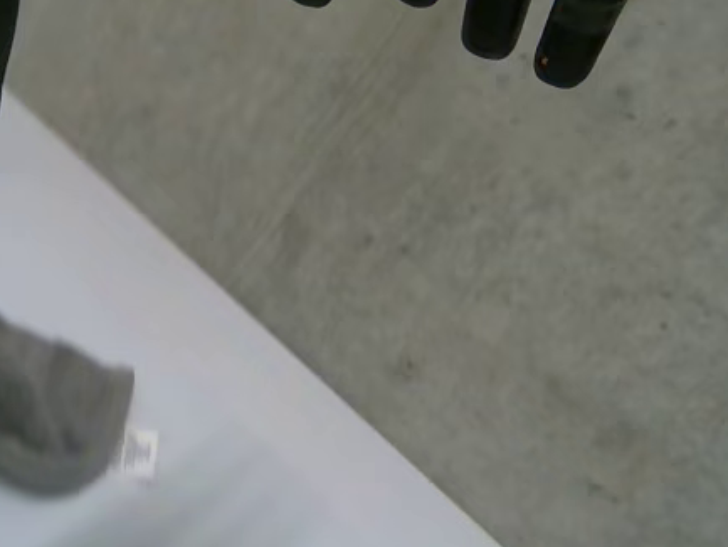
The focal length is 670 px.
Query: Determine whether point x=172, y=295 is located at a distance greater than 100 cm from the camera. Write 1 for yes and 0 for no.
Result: 0
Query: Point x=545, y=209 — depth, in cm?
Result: 63.7
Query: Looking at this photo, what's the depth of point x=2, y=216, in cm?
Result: 60.4
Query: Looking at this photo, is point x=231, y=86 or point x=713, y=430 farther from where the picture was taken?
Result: point x=231, y=86
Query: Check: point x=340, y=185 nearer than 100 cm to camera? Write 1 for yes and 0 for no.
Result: 1
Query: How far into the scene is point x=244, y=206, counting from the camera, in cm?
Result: 73.1
